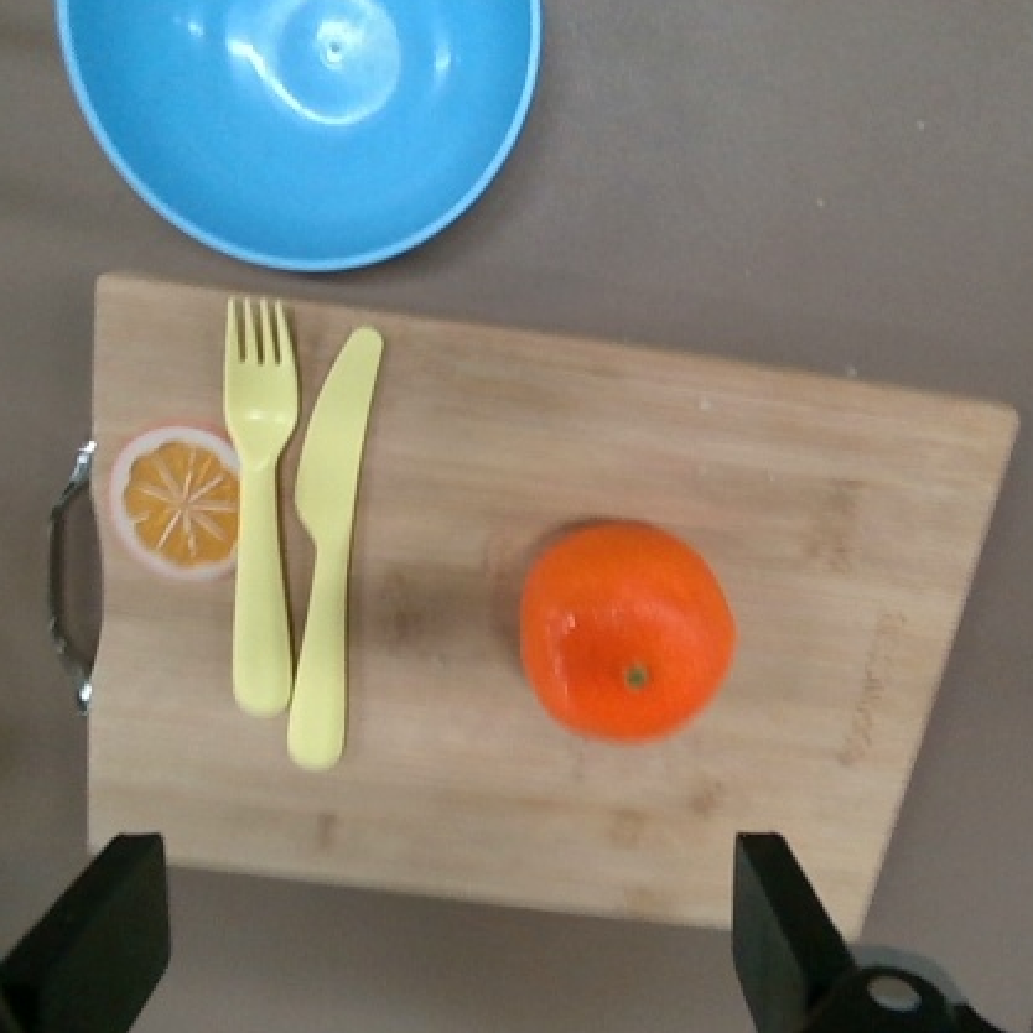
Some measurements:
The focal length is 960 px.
Planning a pinch grasp on the orange at pixel [630, 627]: how wide is it? Use inches.
2.9 inches wide.
Estimate the true distance between the wooden cutting board at pixel [838, 499] and the blue bowl at pixel [303, 60]. Use inches.
It comes to 9.4 inches.
Find the depth of the orange at pixel [630, 627]. Use inches.
I'd say 12.2 inches.
